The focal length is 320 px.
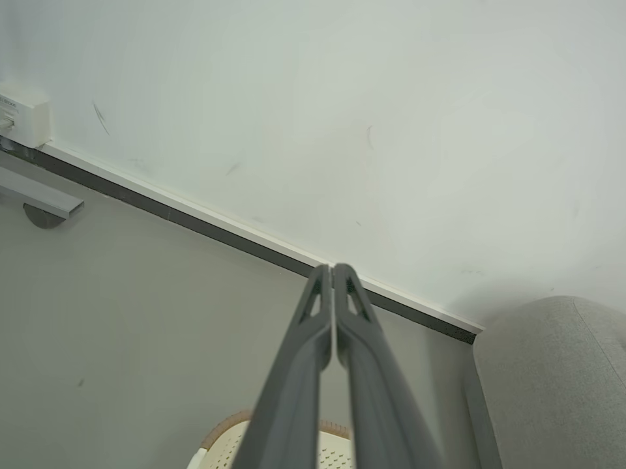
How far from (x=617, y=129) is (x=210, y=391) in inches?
31.48

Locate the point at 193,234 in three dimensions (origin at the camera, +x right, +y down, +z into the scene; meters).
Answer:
(-0.271, -0.001, 0.733)

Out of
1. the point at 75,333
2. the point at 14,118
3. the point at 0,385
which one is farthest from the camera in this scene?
the point at 14,118

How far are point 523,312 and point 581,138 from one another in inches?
12.97

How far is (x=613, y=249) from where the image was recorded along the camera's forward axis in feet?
2.033

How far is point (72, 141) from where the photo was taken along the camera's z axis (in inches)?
25.81

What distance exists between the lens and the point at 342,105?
1.789 ft

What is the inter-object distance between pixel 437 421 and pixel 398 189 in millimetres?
483

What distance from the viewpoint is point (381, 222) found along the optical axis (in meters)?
0.665

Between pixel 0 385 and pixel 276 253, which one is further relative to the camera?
pixel 276 253

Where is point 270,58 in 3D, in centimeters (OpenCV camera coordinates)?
(-6.7, -28.3, 52.1)

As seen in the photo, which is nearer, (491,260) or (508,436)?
(508,436)

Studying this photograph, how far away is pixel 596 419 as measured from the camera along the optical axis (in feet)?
1.292

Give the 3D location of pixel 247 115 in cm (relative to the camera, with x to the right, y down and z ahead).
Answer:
(-11.6, -21.2, 57.9)

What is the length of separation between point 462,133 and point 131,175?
657 millimetres

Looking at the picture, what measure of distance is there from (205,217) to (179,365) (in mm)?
316

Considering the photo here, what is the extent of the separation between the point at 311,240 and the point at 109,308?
40.2 cm

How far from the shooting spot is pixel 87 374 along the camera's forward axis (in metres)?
0.455

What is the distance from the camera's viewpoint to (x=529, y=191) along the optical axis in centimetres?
58.1

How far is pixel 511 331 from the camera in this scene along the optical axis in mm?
586

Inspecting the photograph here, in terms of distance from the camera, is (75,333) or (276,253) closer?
(75,333)

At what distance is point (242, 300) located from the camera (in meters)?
0.661

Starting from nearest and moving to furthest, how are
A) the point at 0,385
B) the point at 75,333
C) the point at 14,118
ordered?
1. the point at 0,385
2. the point at 75,333
3. the point at 14,118
